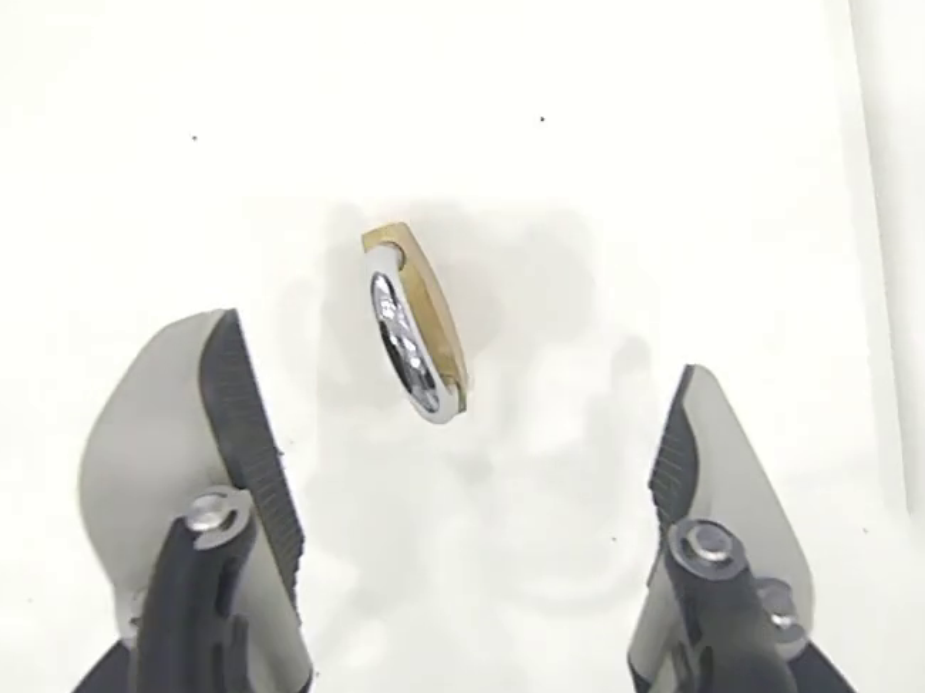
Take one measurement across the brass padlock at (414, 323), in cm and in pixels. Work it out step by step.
Real span ≈ 1.7 cm
Endpoints: (380, 335), (450, 312)
Span in the image = √((450 − 380)² + (335 − 312)²) = 74 px
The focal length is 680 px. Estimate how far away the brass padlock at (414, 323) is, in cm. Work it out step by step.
Depth = focal length × real span / span in the image = 680 × 1.7 / 74 = 15.6 cm
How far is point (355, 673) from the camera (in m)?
0.21
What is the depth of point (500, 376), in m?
0.19
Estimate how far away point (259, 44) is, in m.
0.17
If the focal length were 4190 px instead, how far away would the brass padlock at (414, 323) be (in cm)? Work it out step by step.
Depth = focal length × real span / span in the image = 4190 × 1.7 / 74 = 96.3 cm
